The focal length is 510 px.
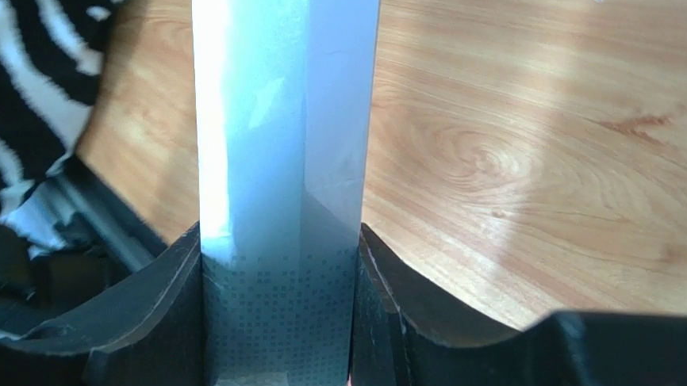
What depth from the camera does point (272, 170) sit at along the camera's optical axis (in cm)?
10.1

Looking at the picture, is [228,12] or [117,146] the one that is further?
[117,146]

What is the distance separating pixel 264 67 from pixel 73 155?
55.6 cm

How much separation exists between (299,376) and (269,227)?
0.036 meters

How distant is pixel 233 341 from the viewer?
11.1 centimetres

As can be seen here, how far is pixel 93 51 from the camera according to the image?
48.3 centimetres

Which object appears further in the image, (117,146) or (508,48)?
(117,146)

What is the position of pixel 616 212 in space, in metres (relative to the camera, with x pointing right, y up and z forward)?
(0.112, -0.008, 0.227)

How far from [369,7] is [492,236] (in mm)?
184

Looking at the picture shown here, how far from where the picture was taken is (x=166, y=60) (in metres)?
0.452

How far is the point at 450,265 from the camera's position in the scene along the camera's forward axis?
0.884ft

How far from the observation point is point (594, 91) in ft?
0.770

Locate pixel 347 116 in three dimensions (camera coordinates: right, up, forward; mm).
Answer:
(0, 15, 100)

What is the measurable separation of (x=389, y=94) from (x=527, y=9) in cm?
8.3

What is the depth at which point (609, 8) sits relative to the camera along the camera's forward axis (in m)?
0.233

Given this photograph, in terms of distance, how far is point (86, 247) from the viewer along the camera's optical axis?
0.495 metres

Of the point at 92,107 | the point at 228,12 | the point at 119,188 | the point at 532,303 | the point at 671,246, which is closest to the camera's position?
the point at 228,12

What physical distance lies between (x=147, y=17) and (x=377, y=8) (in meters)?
0.455

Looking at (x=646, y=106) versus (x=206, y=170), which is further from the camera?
(x=646, y=106)

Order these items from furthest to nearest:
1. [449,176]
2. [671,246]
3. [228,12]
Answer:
[449,176] → [671,246] → [228,12]

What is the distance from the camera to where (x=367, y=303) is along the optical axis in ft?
0.299

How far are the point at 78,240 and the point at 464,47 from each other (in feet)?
1.472

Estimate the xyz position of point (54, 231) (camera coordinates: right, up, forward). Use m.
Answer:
(-0.342, -0.046, 0.569)
